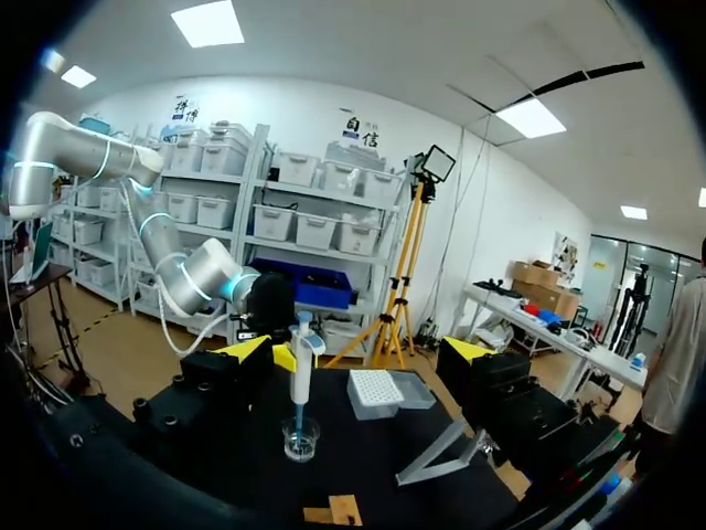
Measured from the camera, the spot at pixel (342, 142) is 207 centimeters away.
The depth of the spot at pixel (364, 303) is 194 centimeters.
Looking through the camera, the spot at pixel (191, 261) is about 37 centimeters away.
Along the camera's viewing axis, the spot at pixel (419, 223) is 194 centimeters out.
Of the spot at pixel (436, 198) and the spot at pixel (417, 448), the lower depth value goes to the spot at pixel (417, 448).
Along the camera's viewing axis, the spot at pixel (527, 115) is 147 centimeters out.
